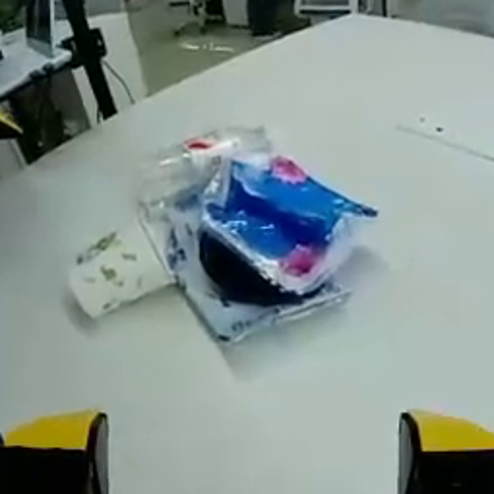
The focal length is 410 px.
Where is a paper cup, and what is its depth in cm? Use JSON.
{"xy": [121, 270], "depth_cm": 31.9}
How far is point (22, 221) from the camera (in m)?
0.492
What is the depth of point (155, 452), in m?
0.246
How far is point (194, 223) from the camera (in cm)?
41.2
